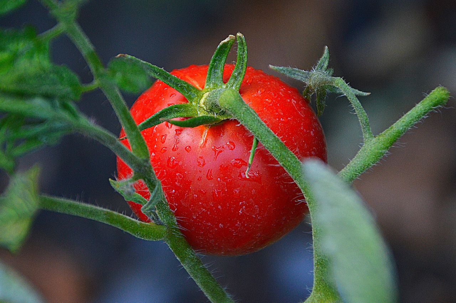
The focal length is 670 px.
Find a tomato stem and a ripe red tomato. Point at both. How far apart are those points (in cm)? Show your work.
Tomato stem: at (295, 174), depth ~ 20.0 cm
Ripe red tomato: at (224, 164), depth ~ 21.2 cm
Gap in the image plane ~ 2.1 cm
Depth gap = 21.2 - 20.0 = 1.2 cm
Straight-line distance = sqrt(gap in the image plane**2 + depth gap**2) = sqrt(2.1**2 + 1.2**2) = 2.4 cm
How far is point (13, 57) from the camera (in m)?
0.160
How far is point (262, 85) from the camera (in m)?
0.229
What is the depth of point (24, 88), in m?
0.160
